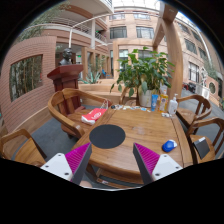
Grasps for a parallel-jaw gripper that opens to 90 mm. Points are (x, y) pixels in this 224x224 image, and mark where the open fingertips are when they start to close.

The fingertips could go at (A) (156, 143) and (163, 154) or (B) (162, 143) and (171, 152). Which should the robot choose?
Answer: B

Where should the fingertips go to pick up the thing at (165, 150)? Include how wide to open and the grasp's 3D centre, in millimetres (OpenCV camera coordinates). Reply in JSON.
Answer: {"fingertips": [[164, 142], [172, 152]], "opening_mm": 87, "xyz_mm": [306, 193, 373]}

